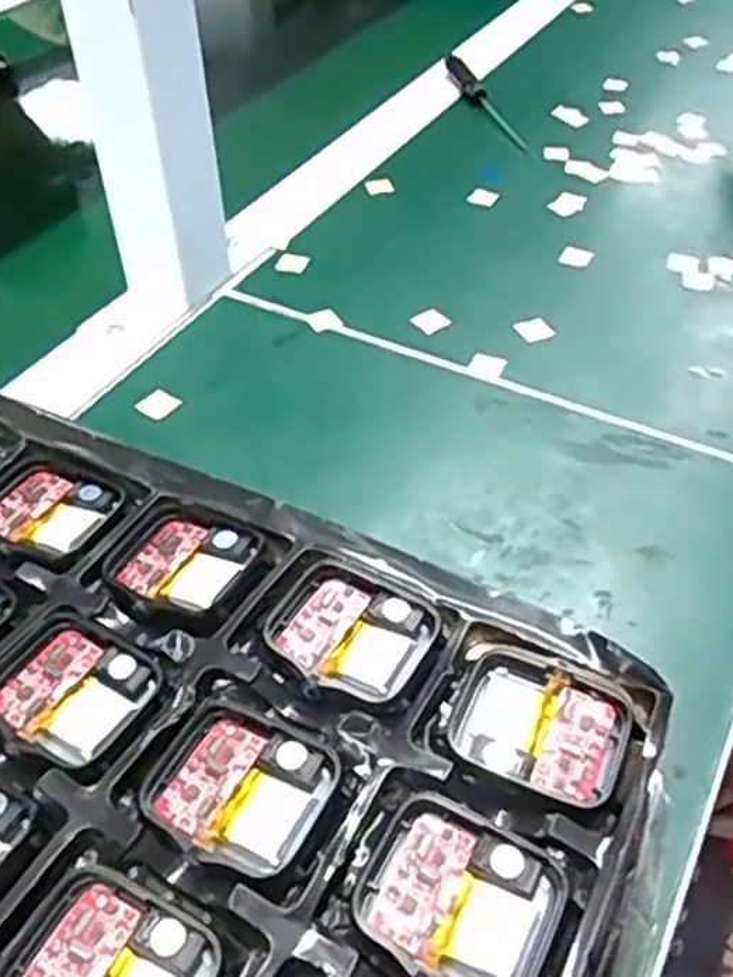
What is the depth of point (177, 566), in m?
0.276
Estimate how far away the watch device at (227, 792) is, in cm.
22.5
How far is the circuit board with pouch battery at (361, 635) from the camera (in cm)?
25.4
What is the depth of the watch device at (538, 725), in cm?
23.6
